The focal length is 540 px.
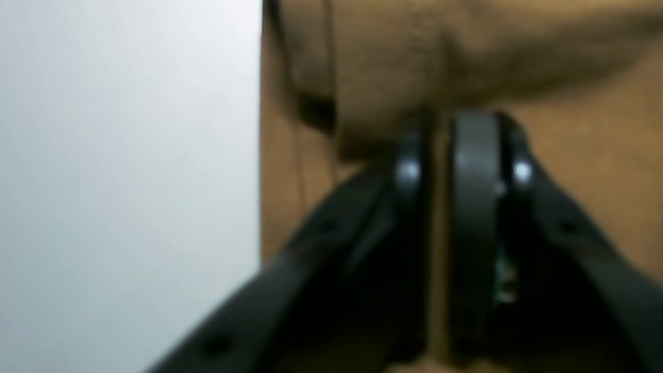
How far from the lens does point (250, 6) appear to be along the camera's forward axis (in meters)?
0.152

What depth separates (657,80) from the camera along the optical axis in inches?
5.07

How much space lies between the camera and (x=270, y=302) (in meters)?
0.075

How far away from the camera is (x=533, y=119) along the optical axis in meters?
0.129

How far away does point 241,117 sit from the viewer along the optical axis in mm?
149

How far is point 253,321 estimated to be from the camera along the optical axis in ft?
0.236
